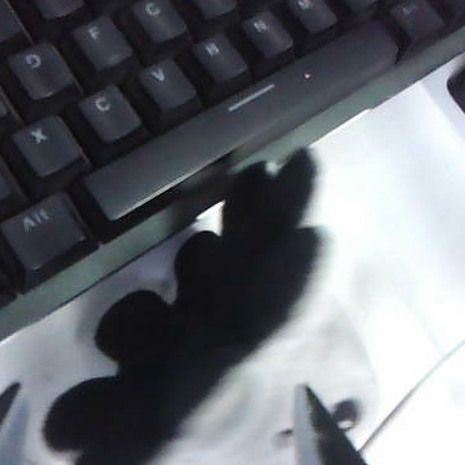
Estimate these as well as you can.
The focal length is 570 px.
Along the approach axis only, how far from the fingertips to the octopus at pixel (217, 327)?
6.8 cm forward.

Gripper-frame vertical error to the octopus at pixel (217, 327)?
5.3 cm down.

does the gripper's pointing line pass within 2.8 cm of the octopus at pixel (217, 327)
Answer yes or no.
no

